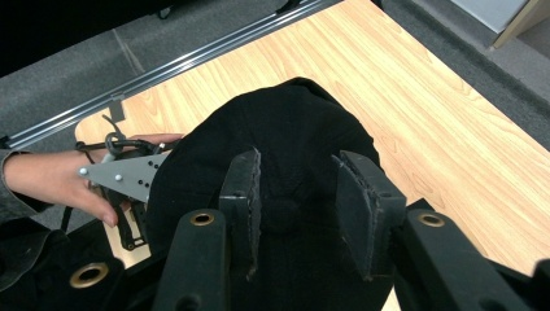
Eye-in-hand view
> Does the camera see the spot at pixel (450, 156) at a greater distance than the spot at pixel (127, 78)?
No
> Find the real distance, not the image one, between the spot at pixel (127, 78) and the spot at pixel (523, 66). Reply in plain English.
The distance from the spot at pixel (127, 78) to the spot at pixel (523, 66) is 176.8cm.
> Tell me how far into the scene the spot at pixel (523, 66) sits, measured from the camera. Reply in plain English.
From the viewpoint of this photo, the spot at pixel (523, 66) is 122.5cm away.
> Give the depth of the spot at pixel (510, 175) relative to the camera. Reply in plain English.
The spot at pixel (510, 175) sits 39.4cm from the camera.
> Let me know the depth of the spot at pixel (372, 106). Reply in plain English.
The z-distance from the camera to the spot at pixel (372, 106) is 45.4cm.
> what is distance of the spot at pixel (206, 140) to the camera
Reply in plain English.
The range from the camera to the spot at pixel (206, 140) is 15.4cm.
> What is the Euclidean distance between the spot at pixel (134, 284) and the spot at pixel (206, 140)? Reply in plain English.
The real-world distance between the spot at pixel (134, 284) and the spot at pixel (206, 140) is approximately 9.9cm.
